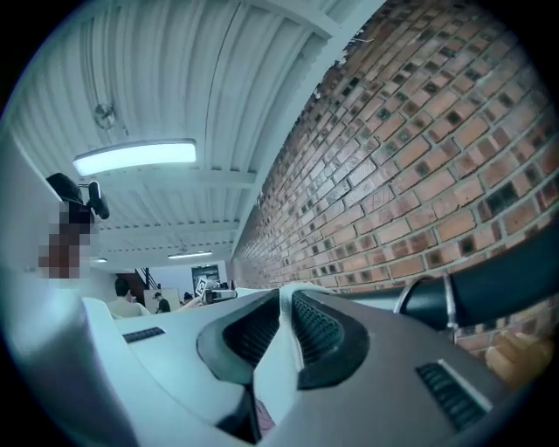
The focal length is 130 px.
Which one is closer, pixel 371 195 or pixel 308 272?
pixel 371 195

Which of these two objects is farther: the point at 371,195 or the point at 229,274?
the point at 229,274

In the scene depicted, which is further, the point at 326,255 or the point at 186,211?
the point at 186,211

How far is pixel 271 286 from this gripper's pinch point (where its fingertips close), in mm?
1333

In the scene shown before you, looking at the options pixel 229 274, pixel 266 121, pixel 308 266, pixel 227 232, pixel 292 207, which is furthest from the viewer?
pixel 229 274

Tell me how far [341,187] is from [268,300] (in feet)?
1.825

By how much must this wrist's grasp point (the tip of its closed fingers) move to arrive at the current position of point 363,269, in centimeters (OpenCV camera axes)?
(31.9, 10.7, 34.5)

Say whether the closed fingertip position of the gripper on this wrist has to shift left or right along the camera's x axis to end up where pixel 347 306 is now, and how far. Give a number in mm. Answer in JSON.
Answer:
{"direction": "right", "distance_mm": 49}

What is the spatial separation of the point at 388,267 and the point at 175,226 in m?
3.215

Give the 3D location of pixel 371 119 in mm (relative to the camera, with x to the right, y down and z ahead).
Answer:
(329, -405, 350)

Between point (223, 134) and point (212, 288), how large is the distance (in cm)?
135.9

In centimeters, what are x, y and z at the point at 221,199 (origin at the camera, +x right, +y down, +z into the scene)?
(-101.5, -47.1, 203.2)

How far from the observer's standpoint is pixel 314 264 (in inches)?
28.08

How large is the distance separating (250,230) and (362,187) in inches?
63.43

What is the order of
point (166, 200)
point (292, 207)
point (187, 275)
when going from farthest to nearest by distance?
1. point (187, 275)
2. point (166, 200)
3. point (292, 207)

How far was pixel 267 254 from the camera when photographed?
1.316 m

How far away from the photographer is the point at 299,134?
73.3 centimetres

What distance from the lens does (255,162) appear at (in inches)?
60.72

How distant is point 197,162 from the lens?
1.279 m

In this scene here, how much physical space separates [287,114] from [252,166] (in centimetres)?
87.8

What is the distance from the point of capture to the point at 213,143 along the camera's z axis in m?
1.132

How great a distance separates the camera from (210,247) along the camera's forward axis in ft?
11.969

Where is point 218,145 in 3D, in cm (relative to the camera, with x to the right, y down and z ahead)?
(-67.5, -87.0, 117.2)

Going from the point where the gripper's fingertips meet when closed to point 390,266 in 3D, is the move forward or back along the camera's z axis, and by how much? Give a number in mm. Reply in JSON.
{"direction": "forward", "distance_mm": 253}

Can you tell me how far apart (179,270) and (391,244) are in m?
6.575

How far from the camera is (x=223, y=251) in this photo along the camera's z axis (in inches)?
152.82

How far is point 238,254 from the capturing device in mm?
3028
